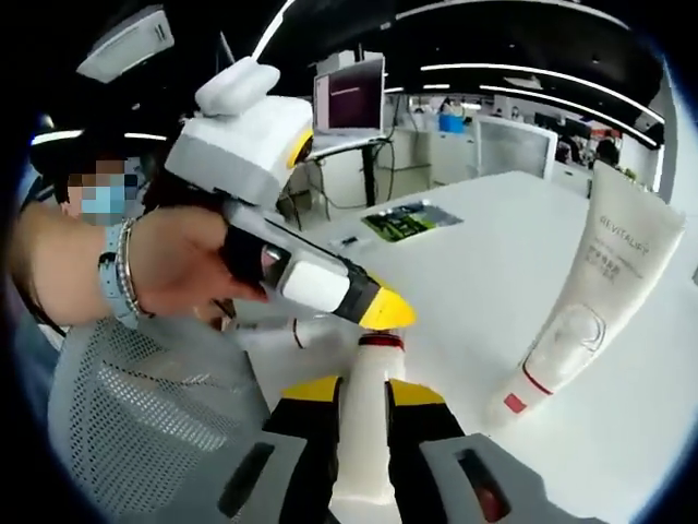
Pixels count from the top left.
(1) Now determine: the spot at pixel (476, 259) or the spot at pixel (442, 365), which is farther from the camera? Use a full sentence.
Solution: Of the spot at pixel (476, 259) and the spot at pixel (442, 365), the one sitting further away is the spot at pixel (476, 259).
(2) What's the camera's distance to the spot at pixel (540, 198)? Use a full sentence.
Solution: In camera coordinates, the spot at pixel (540, 198) has a depth of 0.526 metres.
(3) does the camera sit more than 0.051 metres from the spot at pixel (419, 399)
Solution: yes
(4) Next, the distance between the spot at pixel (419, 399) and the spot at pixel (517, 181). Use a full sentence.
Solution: The distance separating the spot at pixel (419, 399) and the spot at pixel (517, 181) is roughly 0.868 metres.
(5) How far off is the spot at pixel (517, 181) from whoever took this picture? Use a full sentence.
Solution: From where the picture was taken, the spot at pixel (517, 181) is about 0.652 metres away.
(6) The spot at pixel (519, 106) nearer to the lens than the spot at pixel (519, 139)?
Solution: no
